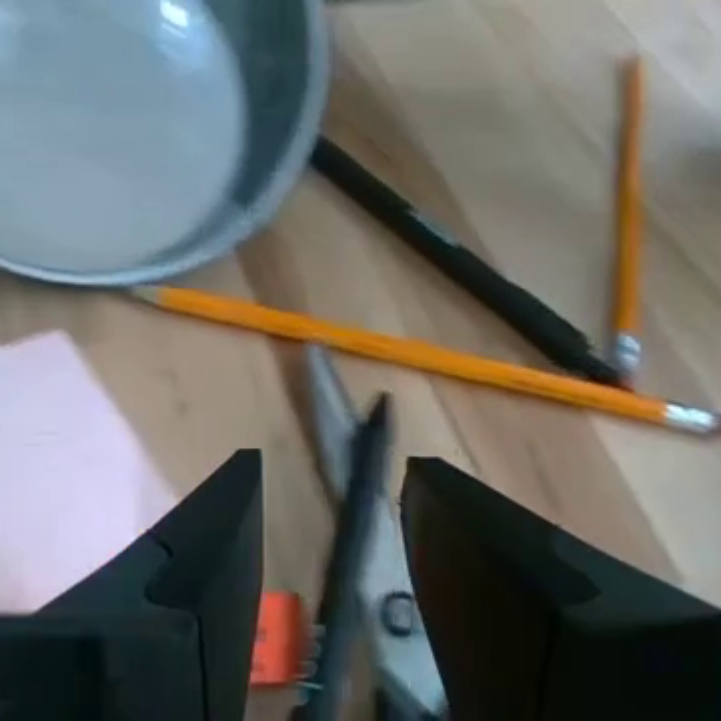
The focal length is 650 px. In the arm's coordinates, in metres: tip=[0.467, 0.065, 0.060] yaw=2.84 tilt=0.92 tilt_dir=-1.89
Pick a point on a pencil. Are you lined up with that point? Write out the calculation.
Pencil: at (401, 351)
Going straight down, the gripper lands at: (311, 571)
Error right in the picture ≈ 0.029 m
Error up in the picture ≈ 0.066 m
Picture right, in the arm's axes = (cos(yaw), sin(yaw)) = (cos(2.84), sin(2.84)) = (-0.955, 0.297)
Picture up, in the arm's axes = (-sin(yaw), cos(yaw)) = (-0.297, -0.955)
Move = error right × picture right + error up × picture up = 0.029 × (-0.955, 0.297) + 0.066 × (-0.297, -0.955) = (-0.047, -0.054) m
Target = tip + move = (0.467, 0.065) + (-0.047, -0.054) = (0.420, 0.011) m
Distance to move = √((-0.047)² + (-0.054)²) = 0.072 m
Lined up (within 0.02 m)? 0.072 ≥ 0.02, so no
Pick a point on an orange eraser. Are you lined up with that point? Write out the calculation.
Orange eraser: at (277, 643)
Going straight down, the gripper lands at: (311, 571)
Error right in the picture ≈ -0.008 m
Error up in the picture ≈ -0.017 m
Picture right, in the arm's axes = (cos(yaw), sin(yaw)) = (cos(2.84), sin(2.84)) = (-0.955, 0.297)
Picture up, in the arm's axes = (-sin(yaw), cos(yaw)) = (-0.297, -0.955)
Move = error right × picture right + error up × picture up = -0.008 × (-0.955, 0.297) + (-0.017) × (-0.297, -0.955) = (0.013, 0.014) m
Target = tip + move = (0.467, 0.065) + (0.013, 0.014) = (0.480, 0.079) m
Distance to move = √(0.013² + 0.014²) = 0.019 m
Lined up (within 0.02 m)? 0.019 < 0.02, so yes
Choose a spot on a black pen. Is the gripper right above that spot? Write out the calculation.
Black pen: at (535, 321)
Going straight down, the gripper lands at: (311, 571)
Error right in the picture ≈ 0.072 m
Error up in the picture ≈ 0.078 m
Picture right, in the arm's axes = (cos(yaw), sin(yaw)) = (cos(2.84), sin(2.84)) = (-0.955, 0.297)
Picture up, in the arm's axes = (-sin(yaw), cos(yaw)) = (-0.297, -0.955)
Move = error right × picture right + error up × picture up = 0.072 × (-0.955, 0.297) + 0.078 × (-0.297, -0.955) = (-0.092, -0.053) m
Target = tip + move = (0.467, 0.065) + (-0.092, -0.053) = (0.375, 0.012) m
Distance to move = √((-0.092)² + (-0.053)²) = 0.106 m
Lined up (within 0.02 m)? 0.106 ≥ 0.02, so no
